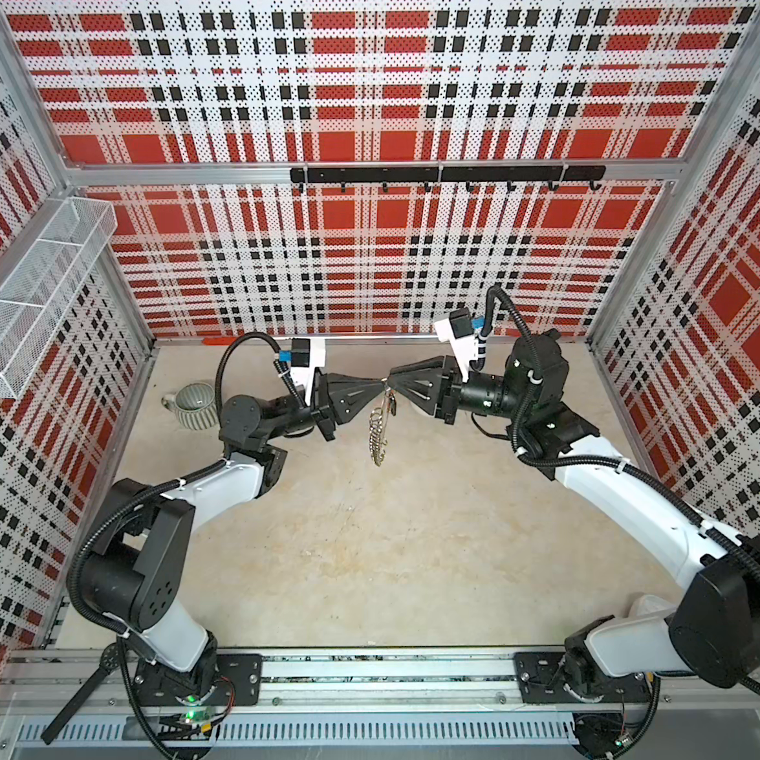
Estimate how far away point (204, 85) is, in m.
0.821
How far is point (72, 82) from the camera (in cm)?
81.9
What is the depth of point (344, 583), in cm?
85.3
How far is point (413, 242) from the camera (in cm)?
108.7
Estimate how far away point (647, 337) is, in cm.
107.9
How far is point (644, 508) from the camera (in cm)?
48.3
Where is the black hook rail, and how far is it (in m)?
(384, 177), 0.910 m
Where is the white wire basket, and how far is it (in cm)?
(80, 233), 91.9 cm
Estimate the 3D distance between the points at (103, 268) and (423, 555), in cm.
92.2
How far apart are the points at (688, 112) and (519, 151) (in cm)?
29.6
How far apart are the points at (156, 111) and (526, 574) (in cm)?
107.2
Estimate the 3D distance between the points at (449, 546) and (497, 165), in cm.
73.6
